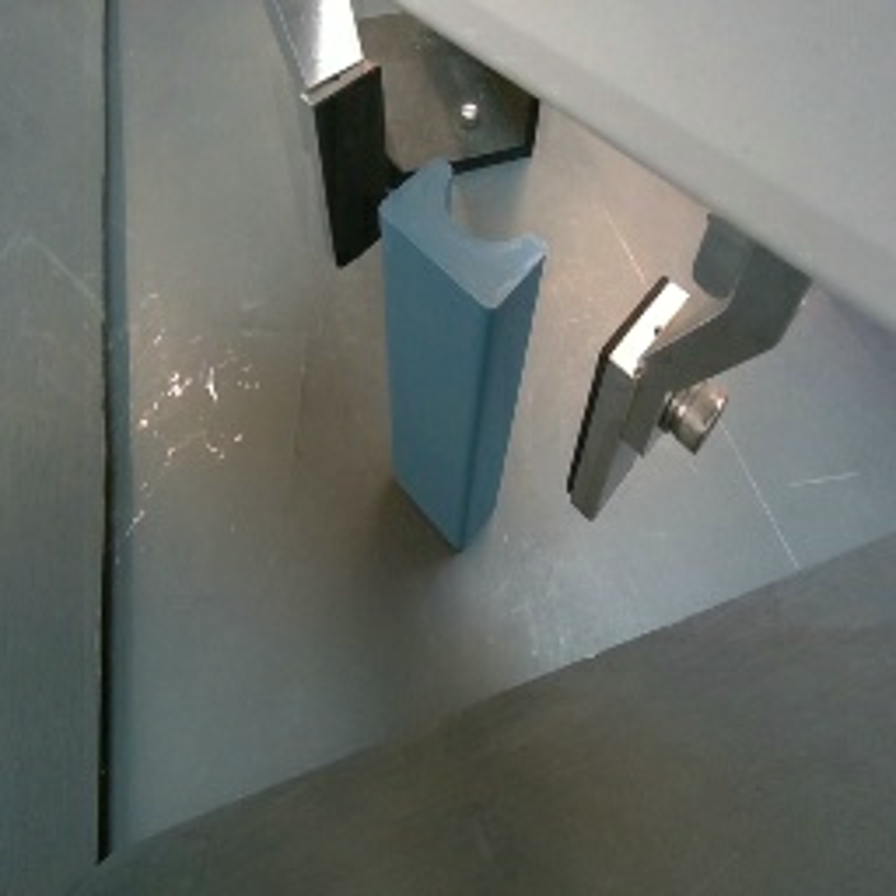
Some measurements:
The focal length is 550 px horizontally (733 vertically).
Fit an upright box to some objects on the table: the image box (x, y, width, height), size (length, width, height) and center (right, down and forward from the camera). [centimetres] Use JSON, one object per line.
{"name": "blue plastic block", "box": [382, 161, 164, 389], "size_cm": [4.0, 2.4, 10.0], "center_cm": [0.1, -1.2, 17.6]}

